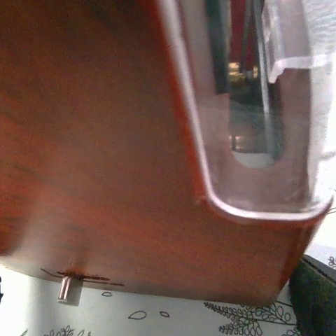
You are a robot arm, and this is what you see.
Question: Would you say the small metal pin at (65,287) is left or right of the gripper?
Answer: left

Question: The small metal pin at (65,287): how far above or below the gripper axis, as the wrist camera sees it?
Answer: down: 0.8 centimetres

